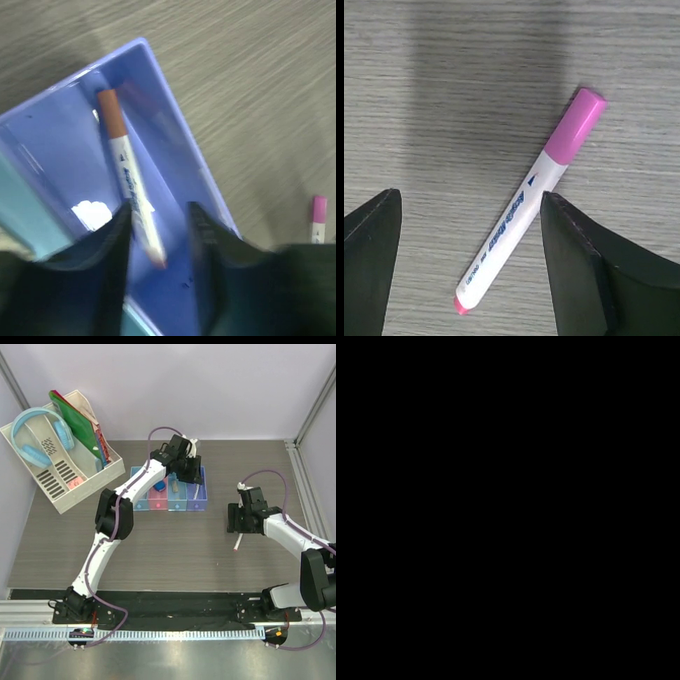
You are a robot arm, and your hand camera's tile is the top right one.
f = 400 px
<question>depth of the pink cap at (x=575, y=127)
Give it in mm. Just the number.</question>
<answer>159</answer>
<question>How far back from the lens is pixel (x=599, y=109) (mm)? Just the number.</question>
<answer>156</answer>
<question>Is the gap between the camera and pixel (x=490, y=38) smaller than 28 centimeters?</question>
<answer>Yep</answer>
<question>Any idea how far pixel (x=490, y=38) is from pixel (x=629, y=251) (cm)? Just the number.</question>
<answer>10.1</answer>
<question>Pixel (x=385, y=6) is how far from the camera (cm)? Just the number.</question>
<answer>15.3</answer>
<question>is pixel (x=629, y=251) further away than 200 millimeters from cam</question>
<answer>Nope</answer>
